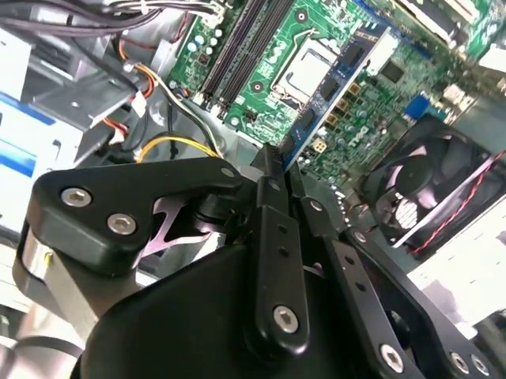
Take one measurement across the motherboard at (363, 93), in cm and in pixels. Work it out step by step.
True size ≈ 27.4 cm
Edge pixels: (185, 93), (474, 93)
Size in pixels = 474 - 185 = 289 px
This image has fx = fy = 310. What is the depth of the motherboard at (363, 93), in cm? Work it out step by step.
Depth = focal length × true size / size in pixels = 310 × 27.4 / 289 = 29.4 cm
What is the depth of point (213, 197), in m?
0.108
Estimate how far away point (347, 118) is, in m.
0.330
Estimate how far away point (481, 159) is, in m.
0.201
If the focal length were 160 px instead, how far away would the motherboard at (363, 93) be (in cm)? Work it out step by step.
Depth = focal length × true size / size in pixels = 160 × 27.4 / 289 = 15.2 cm
